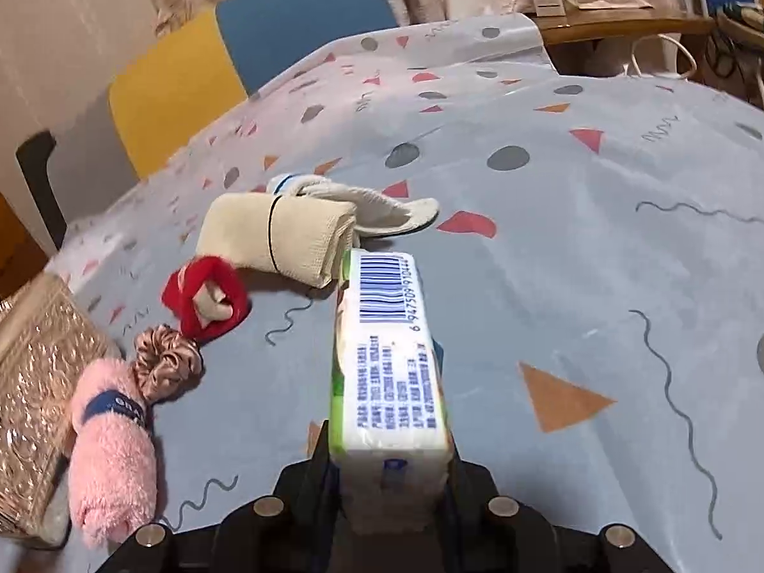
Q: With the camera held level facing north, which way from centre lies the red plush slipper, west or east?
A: West
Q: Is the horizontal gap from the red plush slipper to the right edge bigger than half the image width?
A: Yes
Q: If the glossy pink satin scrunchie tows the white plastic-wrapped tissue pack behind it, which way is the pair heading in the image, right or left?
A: Left
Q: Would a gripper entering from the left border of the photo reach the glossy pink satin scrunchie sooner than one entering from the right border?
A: Yes
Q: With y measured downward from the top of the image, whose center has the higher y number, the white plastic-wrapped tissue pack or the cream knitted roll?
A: The white plastic-wrapped tissue pack
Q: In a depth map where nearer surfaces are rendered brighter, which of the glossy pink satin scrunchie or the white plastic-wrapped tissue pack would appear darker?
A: The glossy pink satin scrunchie
